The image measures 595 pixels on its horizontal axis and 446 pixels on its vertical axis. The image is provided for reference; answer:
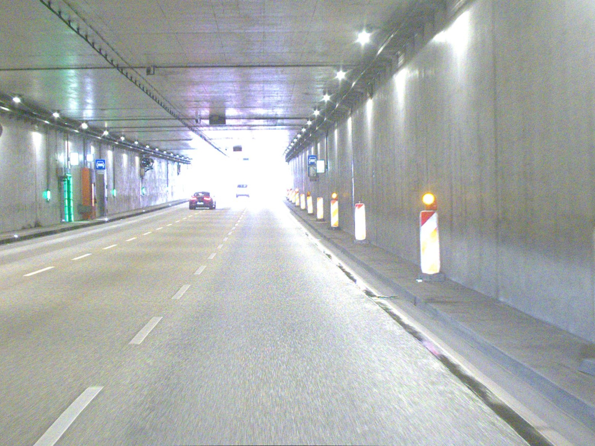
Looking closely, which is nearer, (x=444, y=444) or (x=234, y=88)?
(x=444, y=444)

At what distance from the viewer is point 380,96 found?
36.9 meters

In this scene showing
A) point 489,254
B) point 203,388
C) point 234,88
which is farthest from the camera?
point 234,88

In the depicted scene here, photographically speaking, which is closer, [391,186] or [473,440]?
[473,440]

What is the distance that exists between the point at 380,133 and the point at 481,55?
17.9m

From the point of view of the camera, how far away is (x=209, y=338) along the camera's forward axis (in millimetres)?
13665

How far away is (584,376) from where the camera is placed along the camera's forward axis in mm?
10000

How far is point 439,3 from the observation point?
21.1 metres

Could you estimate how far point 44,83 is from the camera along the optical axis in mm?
41091

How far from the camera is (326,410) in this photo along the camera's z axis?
9187 mm

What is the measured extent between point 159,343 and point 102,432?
5.09 meters

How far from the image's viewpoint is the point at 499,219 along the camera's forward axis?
17.6 meters

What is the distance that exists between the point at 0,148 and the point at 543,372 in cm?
3413

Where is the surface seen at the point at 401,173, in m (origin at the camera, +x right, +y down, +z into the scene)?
(2.52, -1.20, 30.88)

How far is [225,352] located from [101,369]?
69.4 inches

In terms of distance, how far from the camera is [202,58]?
111 ft

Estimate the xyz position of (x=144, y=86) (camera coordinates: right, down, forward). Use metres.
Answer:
(-5.12, -4.55, 42.68)

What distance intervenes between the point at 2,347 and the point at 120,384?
283cm

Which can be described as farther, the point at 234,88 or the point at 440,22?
the point at 234,88

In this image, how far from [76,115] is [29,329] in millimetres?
45537

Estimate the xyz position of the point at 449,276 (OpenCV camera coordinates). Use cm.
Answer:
(250, 87, 2102)

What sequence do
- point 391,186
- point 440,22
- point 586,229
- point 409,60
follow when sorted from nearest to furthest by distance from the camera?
1. point 586,229
2. point 440,22
3. point 409,60
4. point 391,186

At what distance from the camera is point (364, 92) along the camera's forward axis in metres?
39.3
